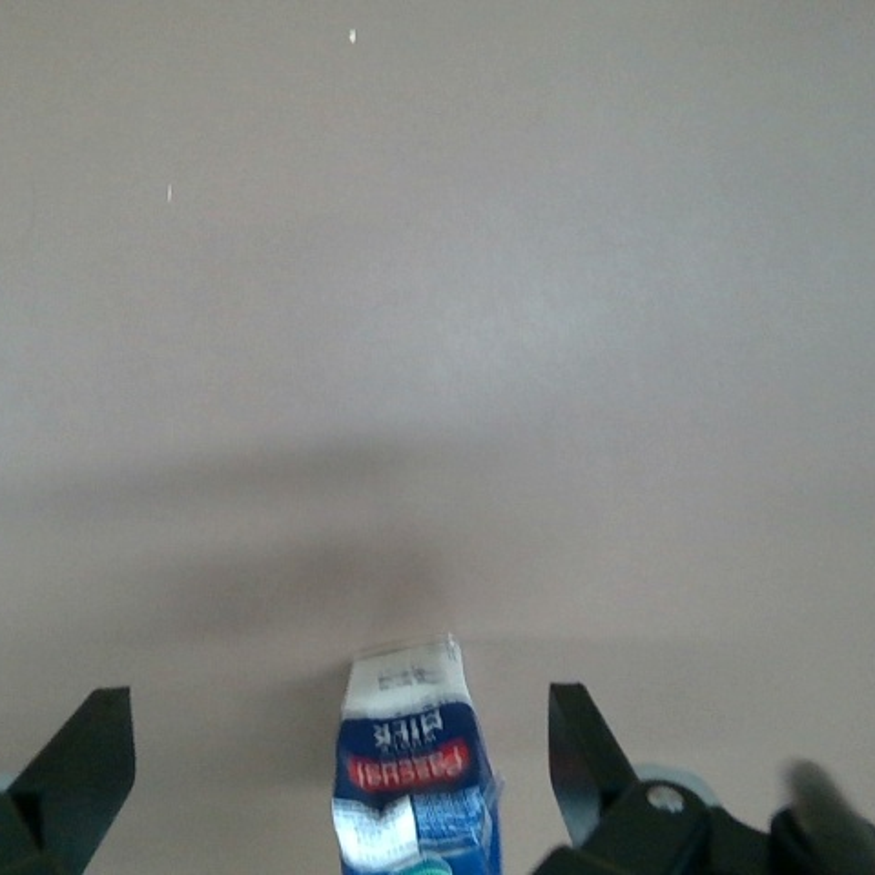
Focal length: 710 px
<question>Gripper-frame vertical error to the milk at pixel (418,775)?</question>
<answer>Down by 107 millimeters.</answer>
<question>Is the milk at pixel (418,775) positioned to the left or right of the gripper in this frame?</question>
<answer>Right.</answer>
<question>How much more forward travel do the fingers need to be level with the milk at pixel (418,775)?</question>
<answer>About 138 millimeters.</answer>
